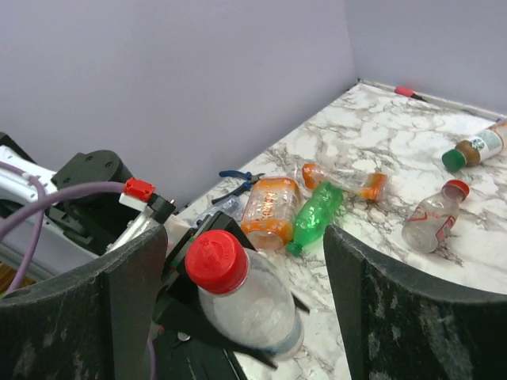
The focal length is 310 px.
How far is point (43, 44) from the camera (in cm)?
56.1
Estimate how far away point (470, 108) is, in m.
0.704
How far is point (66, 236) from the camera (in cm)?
32.8
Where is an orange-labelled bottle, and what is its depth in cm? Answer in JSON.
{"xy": [272, 209], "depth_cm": 63.2}
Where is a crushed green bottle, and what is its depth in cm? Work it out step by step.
Pixel: (318, 211)
Edge pixels: (290, 253), (335, 187)
Apparent size = √((335 - 290)² + (253 - 187)²) = 80 px
Physical size ≈ 15.8 cm
Depth = focal length · physical size / apparent size = 310 · 15.8 / 80 = 61.2 cm
